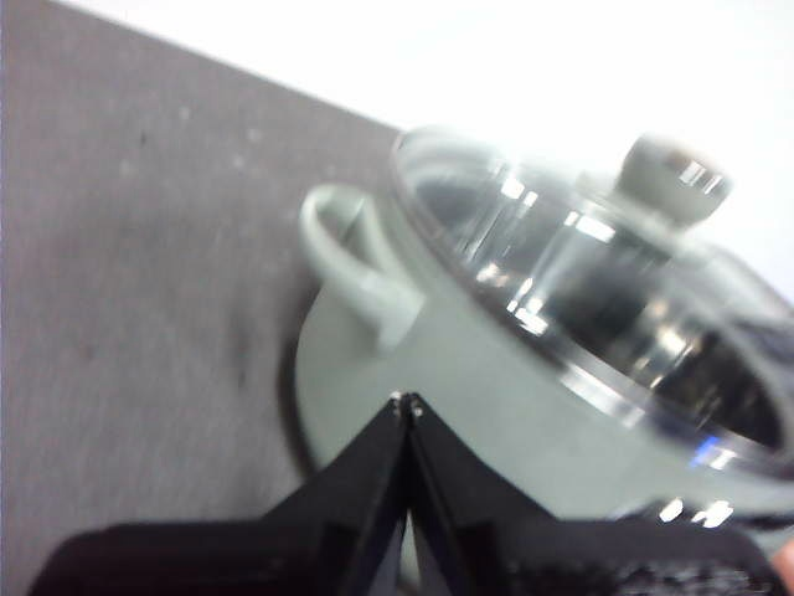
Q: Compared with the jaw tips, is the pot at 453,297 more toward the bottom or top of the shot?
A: top
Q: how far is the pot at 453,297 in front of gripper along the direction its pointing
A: ~6.6 centimetres
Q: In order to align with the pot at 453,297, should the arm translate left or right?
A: right
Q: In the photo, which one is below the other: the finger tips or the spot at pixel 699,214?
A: the finger tips
